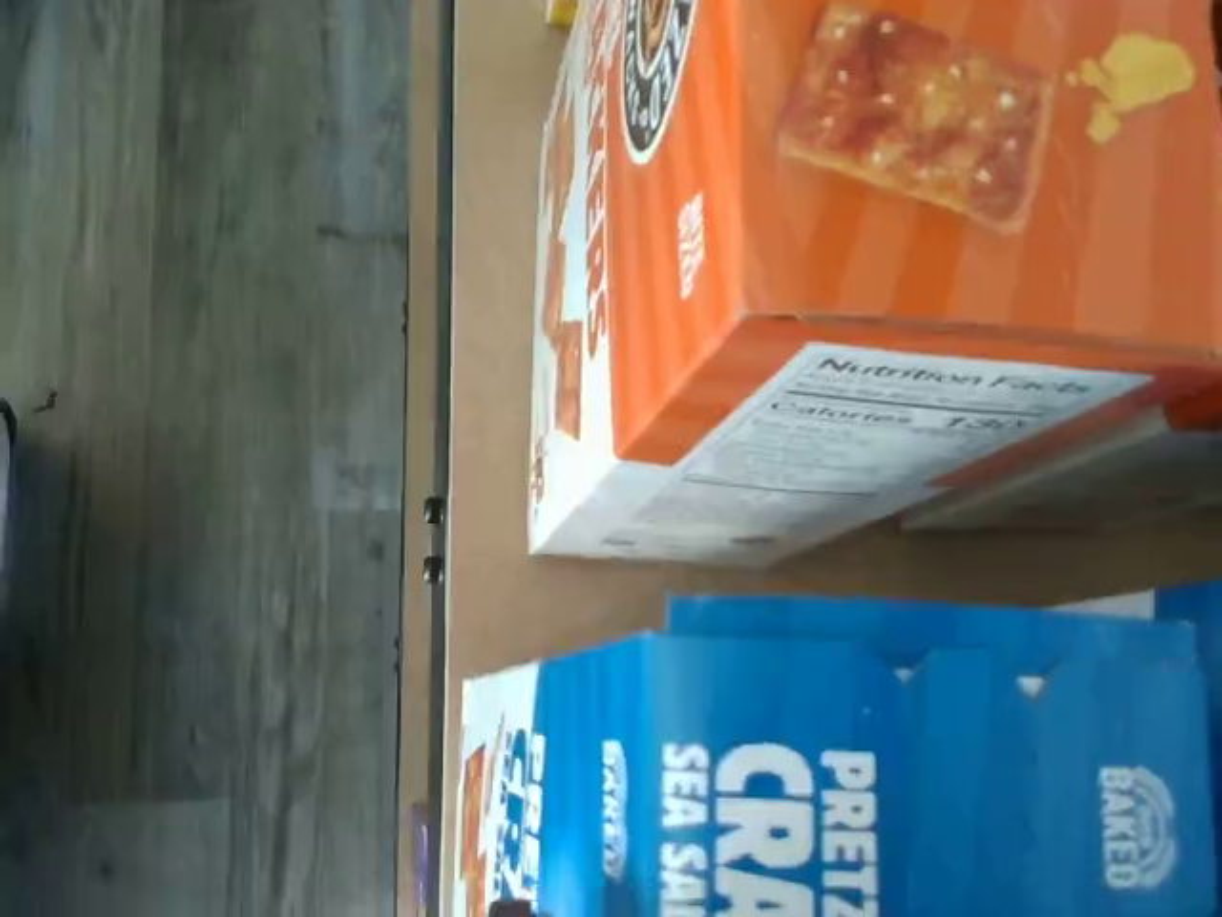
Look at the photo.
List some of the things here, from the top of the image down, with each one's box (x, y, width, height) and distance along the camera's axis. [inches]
1. orange cracker box: [529, 0, 693, 565], 5.5 in
2. orange cracker box: [905, 386, 317, 145], 10.9 in
3. blue cracker box: [453, 634, 759, 283], 4.8 in

